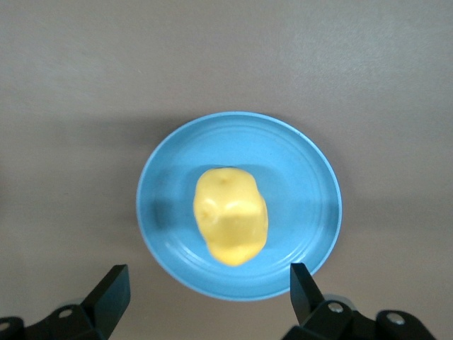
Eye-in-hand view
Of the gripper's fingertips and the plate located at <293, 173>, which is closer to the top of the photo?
The plate located at <293, 173>.
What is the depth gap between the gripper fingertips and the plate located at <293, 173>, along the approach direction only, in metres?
0.110 metres.
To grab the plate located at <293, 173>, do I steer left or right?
Right.
